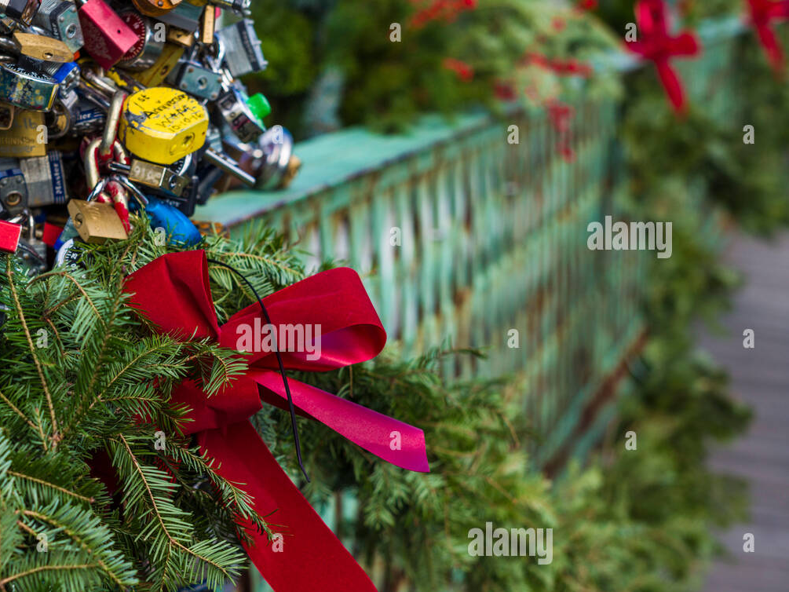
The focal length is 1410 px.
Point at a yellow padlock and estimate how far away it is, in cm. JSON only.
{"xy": [162, 125], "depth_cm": 86.6}
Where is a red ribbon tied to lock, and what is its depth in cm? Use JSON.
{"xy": [248, 455], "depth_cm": 82.8}
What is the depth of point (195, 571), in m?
0.757
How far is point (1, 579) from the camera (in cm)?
69.8
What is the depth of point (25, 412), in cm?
75.2
